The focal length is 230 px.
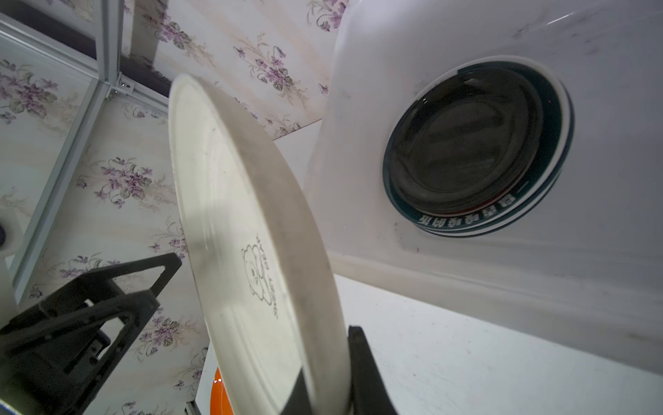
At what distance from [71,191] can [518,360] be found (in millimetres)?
848

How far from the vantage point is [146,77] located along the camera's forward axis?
618mm

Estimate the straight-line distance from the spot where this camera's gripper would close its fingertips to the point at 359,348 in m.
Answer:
0.027

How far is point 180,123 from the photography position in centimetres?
13.7

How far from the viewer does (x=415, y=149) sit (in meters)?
0.276

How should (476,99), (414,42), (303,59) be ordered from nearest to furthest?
(476,99) < (414,42) < (303,59)

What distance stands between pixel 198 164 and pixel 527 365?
0.306m

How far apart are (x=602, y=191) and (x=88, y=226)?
884 millimetres

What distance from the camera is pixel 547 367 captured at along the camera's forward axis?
0.193 m

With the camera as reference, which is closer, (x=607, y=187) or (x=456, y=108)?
(x=607, y=187)

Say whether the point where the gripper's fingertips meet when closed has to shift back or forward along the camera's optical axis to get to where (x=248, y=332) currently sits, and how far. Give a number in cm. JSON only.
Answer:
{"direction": "forward", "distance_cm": 7.2}

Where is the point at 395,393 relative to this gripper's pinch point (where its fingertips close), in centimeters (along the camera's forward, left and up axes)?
(17.8, -7.1, -15.6)

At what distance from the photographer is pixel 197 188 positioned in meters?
0.170

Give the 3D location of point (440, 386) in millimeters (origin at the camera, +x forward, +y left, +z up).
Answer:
(242, -110, -177)

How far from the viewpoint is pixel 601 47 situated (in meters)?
0.219

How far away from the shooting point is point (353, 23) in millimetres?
283

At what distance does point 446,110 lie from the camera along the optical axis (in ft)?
0.859

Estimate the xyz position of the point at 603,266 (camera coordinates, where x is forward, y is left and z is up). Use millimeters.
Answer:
(183, -213, -45)

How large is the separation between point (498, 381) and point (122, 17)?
0.702 metres

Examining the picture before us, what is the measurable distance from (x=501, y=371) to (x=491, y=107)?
9.14 inches

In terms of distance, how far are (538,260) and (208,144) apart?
11.08 inches

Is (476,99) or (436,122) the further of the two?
(436,122)

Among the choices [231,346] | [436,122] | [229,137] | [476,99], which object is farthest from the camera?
[436,122]

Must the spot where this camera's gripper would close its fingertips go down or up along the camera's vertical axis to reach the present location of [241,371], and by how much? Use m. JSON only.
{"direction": "down", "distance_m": 0.061}

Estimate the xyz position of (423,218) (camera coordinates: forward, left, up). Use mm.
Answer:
(248, -94, -13)

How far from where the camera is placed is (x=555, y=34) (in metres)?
0.246

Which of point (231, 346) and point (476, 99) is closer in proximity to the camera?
point (231, 346)
